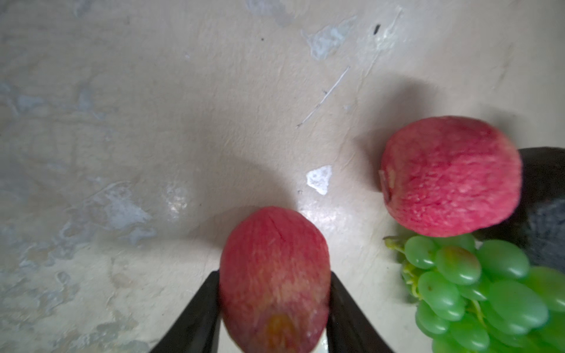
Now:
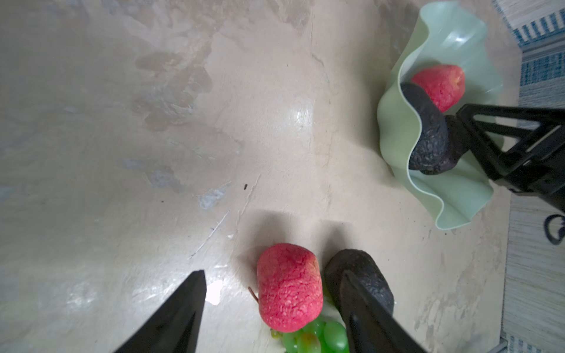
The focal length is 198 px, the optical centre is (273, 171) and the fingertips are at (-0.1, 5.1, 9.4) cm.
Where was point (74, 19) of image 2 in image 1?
out of view
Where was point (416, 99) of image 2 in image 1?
out of view
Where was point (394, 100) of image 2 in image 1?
out of view
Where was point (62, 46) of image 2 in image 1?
out of view
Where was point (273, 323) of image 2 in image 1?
[426, 217]
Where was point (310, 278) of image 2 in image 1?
[507, 158]
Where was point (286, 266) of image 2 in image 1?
[459, 136]
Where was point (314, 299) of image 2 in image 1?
[511, 191]
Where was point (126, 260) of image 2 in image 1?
[223, 117]
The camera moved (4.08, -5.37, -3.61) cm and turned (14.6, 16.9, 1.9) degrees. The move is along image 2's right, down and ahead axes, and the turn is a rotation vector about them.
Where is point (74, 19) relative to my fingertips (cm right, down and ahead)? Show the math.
In image 1: out of view, so can't triangulate
Depth ≈ 11.7 cm
Right of the camera ≈ -11.8 cm
Down from the camera ≈ -8.4 cm
From the fingertips = (right, down, depth) - fingertips = (-11.8, -8.4, 11.7) - (-0.1, 5.1, 9.4) = (-11.7, -13.5, 2.3) cm
Between the fingers? no
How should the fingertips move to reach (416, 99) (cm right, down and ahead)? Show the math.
In image 1: out of view, so can't triangulate
Depth ≈ 20.1 cm
Right of the camera ≈ 14.6 cm
Down from the camera ≈ -6.8 cm
From the fingertips = (right, down, depth) - fingertips = (14.6, -6.8, 20.1) - (-0.1, 5.1, 9.4) = (14.7, -11.9, 10.7) cm
Between the fingers? no
